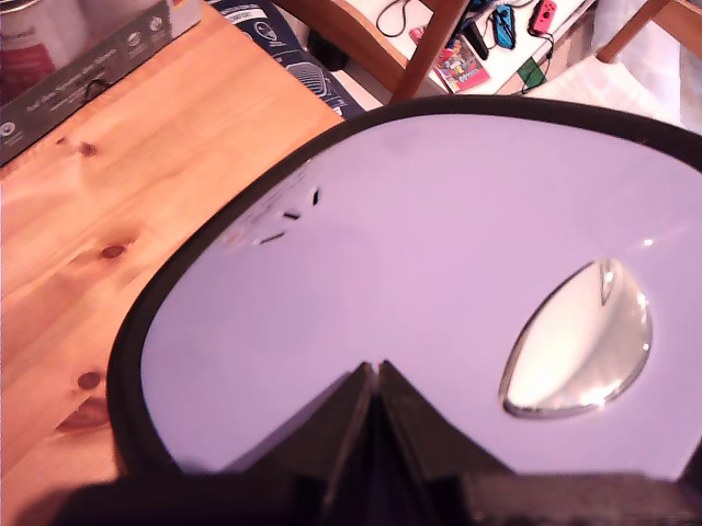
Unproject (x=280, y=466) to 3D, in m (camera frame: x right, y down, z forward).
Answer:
(-0.012, 0.034, 0.082)

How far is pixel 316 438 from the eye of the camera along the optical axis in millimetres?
90

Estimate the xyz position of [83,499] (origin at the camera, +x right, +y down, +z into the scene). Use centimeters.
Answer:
(-3.1, 2.7, 5.6)

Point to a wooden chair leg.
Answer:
[428, 48]

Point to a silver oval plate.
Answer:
[579,343]

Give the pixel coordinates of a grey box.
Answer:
(90, 68)

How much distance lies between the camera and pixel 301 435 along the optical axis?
9.3cm

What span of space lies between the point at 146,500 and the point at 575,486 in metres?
0.047

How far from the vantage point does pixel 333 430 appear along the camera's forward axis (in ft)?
0.307

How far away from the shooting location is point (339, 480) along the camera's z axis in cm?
8.1

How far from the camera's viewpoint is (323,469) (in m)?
0.080

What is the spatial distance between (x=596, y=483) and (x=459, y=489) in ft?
0.049

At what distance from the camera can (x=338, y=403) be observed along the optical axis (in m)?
0.105

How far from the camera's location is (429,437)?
0.090 metres

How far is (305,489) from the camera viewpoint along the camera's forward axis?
0.063 m
